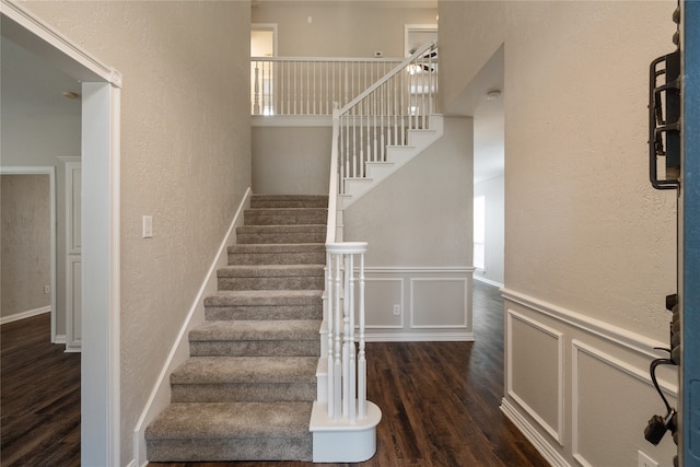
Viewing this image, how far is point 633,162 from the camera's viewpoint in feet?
4.09

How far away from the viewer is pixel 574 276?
1554 millimetres

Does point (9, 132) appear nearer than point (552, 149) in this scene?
No

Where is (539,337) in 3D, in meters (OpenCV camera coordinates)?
(1.11, 0.61, 1.85)

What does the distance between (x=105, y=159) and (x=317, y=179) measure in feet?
11.4

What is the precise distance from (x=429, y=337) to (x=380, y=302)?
2.37 ft

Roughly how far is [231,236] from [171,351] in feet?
4.56

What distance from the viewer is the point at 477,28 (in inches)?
104

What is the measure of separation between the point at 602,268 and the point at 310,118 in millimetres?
4287

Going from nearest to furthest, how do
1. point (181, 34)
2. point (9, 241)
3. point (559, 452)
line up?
point (559, 452) → point (181, 34) → point (9, 241)

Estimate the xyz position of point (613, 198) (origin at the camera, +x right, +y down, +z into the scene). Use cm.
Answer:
(112, -15, 134)

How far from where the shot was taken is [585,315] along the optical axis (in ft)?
4.89

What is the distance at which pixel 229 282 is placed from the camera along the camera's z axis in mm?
2834

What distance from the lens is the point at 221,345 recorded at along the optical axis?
7.57ft

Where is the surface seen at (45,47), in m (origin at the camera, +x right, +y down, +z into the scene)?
(-1.14, -0.70, 1.18)

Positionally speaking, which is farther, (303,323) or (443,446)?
(303,323)

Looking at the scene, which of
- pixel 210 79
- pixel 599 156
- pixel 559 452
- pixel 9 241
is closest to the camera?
pixel 599 156

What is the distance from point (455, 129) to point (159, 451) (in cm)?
396

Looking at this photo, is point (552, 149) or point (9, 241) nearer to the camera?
point (552, 149)

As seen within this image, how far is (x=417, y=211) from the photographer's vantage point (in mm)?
3801

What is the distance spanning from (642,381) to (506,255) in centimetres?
109

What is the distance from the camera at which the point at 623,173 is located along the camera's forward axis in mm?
1289

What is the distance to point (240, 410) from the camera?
6.31 ft
